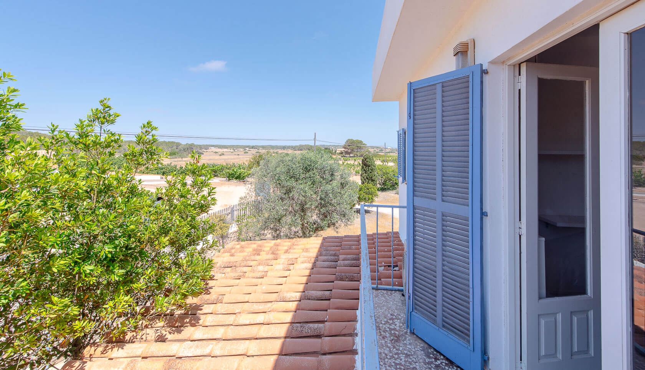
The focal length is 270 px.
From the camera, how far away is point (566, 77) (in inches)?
69.5

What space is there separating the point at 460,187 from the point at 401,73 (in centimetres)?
287

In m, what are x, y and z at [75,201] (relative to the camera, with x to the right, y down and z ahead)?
(-2.17, 0.14, 2.38)

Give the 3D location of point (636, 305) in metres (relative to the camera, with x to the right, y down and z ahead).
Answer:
(1.21, 0.47, 1.04)

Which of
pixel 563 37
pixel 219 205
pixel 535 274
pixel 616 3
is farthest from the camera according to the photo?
pixel 219 205

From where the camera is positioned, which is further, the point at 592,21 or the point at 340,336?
the point at 340,336

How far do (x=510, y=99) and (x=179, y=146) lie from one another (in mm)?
47447

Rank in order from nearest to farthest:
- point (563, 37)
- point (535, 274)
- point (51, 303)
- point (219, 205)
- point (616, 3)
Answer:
point (616, 3)
point (563, 37)
point (535, 274)
point (51, 303)
point (219, 205)

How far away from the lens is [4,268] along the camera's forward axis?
5.56 feet

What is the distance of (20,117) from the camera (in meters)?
2.08

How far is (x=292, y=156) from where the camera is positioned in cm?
1209

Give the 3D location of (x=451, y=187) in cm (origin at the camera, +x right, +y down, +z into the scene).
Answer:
(99, 2, 207)

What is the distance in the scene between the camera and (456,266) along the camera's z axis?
80.1 inches

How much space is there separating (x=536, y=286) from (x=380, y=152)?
172 ft

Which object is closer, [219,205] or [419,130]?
[419,130]

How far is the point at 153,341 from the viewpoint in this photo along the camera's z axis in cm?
279

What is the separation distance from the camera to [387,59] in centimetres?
354

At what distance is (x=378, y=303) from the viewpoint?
2891 millimetres

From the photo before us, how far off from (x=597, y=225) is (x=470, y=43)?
1.53m

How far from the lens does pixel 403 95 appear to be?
18.6 ft

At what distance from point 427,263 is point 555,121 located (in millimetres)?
1413

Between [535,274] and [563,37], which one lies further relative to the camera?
[535,274]

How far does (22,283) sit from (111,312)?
0.97 m
